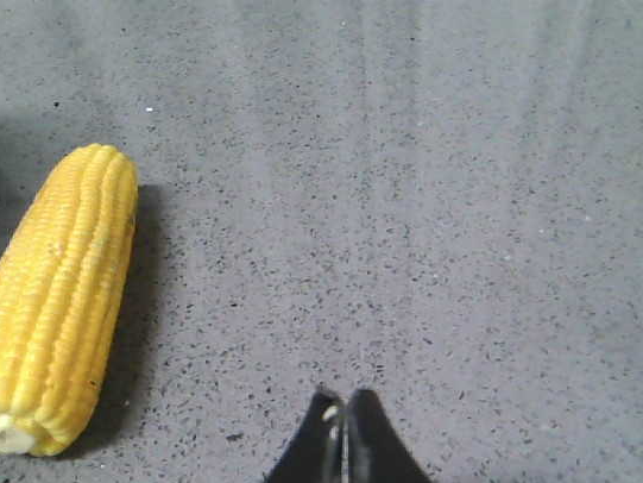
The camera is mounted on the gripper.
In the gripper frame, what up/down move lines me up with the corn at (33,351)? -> down by 27 mm
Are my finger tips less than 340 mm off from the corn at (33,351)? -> yes
